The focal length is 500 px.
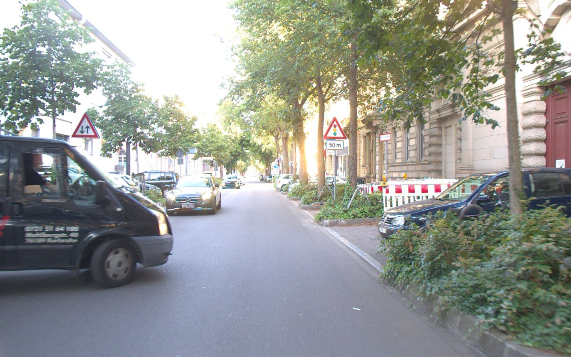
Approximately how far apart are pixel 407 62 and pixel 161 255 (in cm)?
455

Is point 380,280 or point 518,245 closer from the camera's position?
point 518,245

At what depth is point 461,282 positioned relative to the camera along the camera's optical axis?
5235mm

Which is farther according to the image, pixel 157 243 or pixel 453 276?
pixel 157 243

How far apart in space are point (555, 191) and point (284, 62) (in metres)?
9.81

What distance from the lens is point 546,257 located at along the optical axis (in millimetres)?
4705

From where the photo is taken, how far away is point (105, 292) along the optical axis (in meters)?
6.63

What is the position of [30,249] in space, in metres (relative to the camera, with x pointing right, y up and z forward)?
(-3.27, -0.87, 6.48)

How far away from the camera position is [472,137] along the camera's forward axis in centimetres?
1955

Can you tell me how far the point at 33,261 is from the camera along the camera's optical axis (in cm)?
646

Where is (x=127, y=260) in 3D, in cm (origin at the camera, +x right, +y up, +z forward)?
(-219, -108, 696)

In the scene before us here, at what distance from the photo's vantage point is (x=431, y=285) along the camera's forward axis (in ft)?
19.4

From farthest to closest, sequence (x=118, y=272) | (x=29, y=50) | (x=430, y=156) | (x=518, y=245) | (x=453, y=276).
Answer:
(x=430, y=156), (x=29, y=50), (x=118, y=272), (x=453, y=276), (x=518, y=245)

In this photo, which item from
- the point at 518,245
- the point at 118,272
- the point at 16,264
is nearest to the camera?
the point at 518,245

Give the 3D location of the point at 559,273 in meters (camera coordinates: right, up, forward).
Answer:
(2.92, -0.97, 5.28)

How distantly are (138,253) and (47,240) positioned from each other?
46.2 inches

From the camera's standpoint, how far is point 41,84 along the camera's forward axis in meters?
13.8

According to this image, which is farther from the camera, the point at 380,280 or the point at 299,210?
the point at 299,210

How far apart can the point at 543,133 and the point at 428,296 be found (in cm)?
1134

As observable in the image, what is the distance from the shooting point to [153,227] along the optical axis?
7.08 metres

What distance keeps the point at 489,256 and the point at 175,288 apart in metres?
4.14

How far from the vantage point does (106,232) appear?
679cm

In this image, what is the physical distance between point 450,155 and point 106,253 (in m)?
19.1
